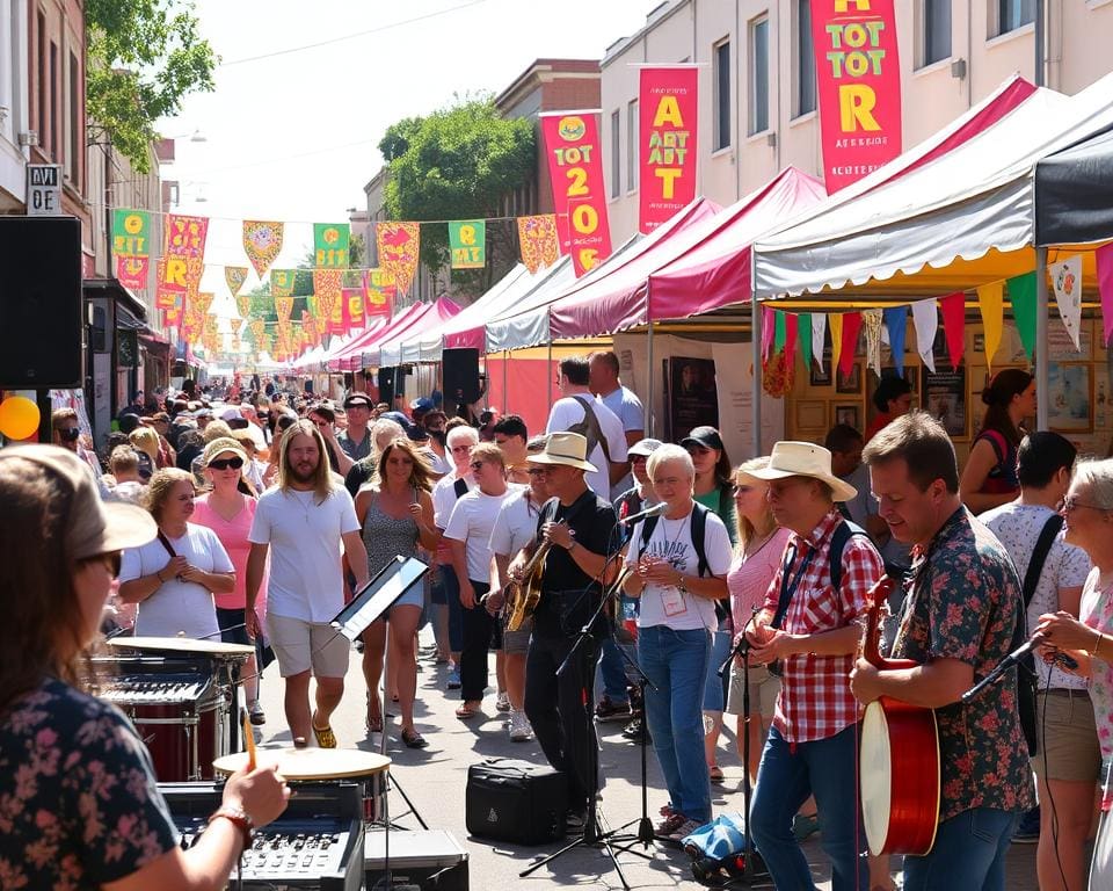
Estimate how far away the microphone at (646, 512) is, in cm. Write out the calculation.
Opposite edges: (621, 524), (667, 505)
Real span parallel to the image plane ≈ 24.0 cm
Span in pixels = sqrt((667 - 621)^2 + (524 - 505)^2) = 50 px
Focal length ≈ 1530 px
Depth = focal length * real span / span in pixels = 1530 * 24.0 / 50 = 734.4 cm
